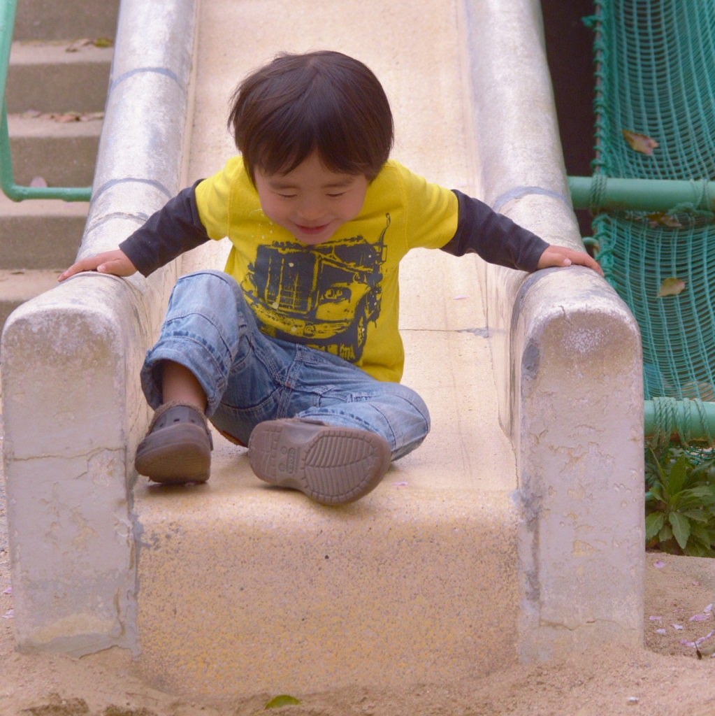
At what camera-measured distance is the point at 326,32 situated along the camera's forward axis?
725 cm

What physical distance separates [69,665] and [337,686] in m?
0.50

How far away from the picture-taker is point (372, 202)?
13.4 ft

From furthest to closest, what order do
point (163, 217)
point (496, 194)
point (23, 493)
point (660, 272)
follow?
point (660, 272)
point (496, 194)
point (163, 217)
point (23, 493)

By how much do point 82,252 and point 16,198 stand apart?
316 centimetres

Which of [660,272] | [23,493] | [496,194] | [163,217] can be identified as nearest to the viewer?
[23,493]

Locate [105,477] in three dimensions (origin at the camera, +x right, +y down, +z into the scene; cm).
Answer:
(-45, 22, 339)

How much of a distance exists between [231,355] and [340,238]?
468 millimetres

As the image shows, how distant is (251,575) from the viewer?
3.42 metres

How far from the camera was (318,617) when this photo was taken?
11.3 ft

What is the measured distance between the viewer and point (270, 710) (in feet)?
11.3

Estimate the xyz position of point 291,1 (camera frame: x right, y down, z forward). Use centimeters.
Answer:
(-27, -144, 762)

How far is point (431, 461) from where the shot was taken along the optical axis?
402 centimetres

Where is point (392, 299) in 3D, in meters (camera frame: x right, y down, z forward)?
(0.08, -0.14, 4.36)

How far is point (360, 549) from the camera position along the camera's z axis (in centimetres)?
340

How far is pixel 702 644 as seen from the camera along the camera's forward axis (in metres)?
4.07

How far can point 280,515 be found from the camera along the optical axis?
339 cm

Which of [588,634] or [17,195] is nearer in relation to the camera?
[588,634]

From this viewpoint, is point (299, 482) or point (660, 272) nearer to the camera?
point (299, 482)

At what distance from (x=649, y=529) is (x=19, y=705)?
2.84 metres

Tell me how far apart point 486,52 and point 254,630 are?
11.7 feet

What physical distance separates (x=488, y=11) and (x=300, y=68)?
11.0ft
